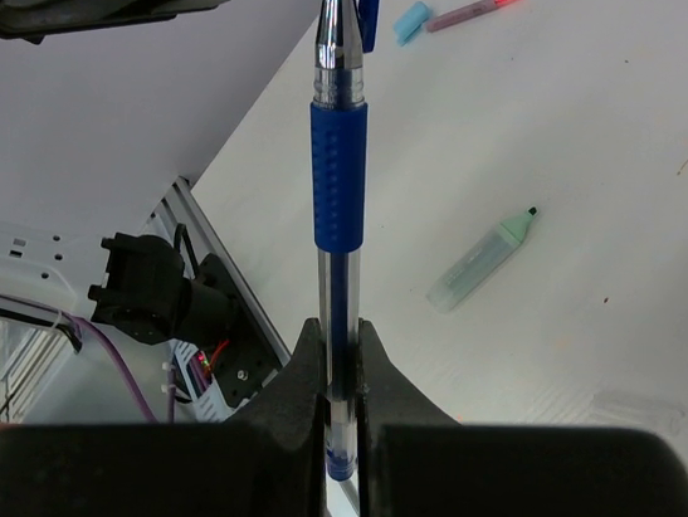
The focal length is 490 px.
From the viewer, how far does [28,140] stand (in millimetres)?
636

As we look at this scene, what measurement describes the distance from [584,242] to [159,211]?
2.030 ft

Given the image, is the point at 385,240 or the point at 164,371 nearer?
the point at 385,240

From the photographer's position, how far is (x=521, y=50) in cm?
42.2

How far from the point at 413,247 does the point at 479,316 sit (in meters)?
0.090

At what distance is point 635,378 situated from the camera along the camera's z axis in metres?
0.279

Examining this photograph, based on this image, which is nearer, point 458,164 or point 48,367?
point 458,164

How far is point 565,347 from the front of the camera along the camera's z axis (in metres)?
0.310

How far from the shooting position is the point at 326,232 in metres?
0.099

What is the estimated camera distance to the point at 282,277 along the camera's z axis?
51.4cm

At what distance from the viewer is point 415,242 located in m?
0.419

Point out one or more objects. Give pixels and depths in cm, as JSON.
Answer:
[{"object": "light blue cap", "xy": [413, 20], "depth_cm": 51.2}, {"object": "red-pink pen", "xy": [478, 9], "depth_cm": 46.4}, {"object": "blue grip", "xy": [340, 175], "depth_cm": 9.1}]

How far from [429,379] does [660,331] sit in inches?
6.06

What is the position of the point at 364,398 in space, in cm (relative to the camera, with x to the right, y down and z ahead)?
(0.4, 2.5, 8.9)

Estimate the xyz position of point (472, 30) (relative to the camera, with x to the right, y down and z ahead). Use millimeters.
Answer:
(123, -218, 469)

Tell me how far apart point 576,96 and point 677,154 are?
9.1 cm

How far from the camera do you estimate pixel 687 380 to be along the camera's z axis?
10.36 inches

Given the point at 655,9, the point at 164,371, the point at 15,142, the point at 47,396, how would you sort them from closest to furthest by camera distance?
the point at 655,9
the point at 164,371
the point at 15,142
the point at 47,396
